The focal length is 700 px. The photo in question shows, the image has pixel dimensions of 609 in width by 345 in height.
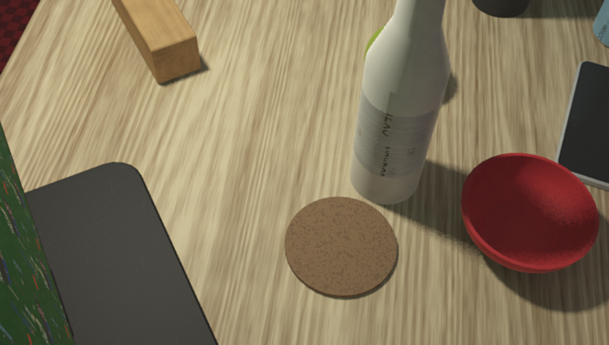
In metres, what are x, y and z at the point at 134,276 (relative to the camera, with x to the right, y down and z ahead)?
(-0.129, 0.079, 0.531)

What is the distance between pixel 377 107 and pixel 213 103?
202 mm

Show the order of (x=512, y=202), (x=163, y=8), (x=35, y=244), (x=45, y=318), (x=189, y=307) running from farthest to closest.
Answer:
(x=163, y=8)
(x=512, y=202)
(x=189, y=307)
(x=35, y=244)
(x=45, y=318)

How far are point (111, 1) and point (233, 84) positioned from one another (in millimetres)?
168

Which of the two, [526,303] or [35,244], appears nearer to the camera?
[35,244]

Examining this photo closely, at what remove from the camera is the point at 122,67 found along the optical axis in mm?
666

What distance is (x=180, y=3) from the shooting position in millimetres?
720

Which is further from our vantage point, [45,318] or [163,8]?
[163,8]

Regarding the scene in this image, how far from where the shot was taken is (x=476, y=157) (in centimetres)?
61.8

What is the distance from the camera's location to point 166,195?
585 mm

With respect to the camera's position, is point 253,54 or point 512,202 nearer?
point 512,202

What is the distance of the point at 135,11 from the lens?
64.8 cm

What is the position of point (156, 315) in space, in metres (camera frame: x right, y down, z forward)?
(-0.109, 0.105, 0.514)

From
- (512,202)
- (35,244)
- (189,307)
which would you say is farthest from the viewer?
(512,202)

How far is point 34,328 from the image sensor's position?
0.880 ft

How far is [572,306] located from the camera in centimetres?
53.8

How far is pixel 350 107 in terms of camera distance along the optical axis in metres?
0.646

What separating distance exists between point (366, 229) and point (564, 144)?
199 millimetres

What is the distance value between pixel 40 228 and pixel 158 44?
0.624 ft

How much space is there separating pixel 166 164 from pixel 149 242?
3.28 inches

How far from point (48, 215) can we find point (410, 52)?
0.314 meters

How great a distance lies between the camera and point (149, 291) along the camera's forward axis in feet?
1.721

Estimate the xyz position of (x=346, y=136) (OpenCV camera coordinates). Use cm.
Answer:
(3.8, -3.2, 62.7)
